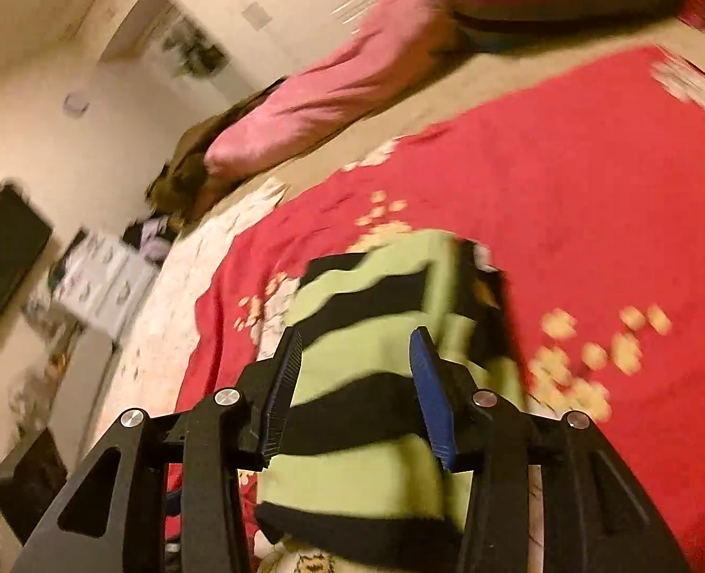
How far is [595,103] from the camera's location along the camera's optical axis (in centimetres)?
25.5

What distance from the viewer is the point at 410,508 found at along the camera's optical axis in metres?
0.128

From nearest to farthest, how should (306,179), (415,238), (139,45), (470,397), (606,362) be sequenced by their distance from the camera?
(470,397) → (606,362) → (415,238) → (306,179) → (139,45)

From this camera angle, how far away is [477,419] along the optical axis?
0.074 m

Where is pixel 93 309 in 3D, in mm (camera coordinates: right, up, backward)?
(-1337, -153, -1289)

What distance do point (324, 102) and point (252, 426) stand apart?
2.532ft

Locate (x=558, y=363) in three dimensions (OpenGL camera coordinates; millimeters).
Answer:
(136, -54, -182)

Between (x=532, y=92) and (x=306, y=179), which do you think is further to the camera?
(x=306, y=179)

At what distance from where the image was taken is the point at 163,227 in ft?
5.812

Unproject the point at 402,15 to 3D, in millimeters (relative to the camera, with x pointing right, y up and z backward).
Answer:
(111, 591, -523)

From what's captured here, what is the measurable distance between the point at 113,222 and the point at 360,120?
2.047 metres

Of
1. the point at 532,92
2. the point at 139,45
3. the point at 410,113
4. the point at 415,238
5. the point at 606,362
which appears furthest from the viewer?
the point at 139,45

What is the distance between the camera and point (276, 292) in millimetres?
452

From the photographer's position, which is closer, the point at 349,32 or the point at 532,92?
the point at 532,92

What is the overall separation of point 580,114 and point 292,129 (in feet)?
2.207

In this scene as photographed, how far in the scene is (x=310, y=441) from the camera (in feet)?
0.661

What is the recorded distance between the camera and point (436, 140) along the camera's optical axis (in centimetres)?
40.5

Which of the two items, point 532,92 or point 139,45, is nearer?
point 532,92

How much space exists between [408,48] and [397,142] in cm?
31.6

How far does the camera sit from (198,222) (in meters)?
1.109

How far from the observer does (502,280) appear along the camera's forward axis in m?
0.246

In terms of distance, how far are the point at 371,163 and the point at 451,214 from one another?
0.208 metres

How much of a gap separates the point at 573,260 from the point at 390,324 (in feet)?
0.501
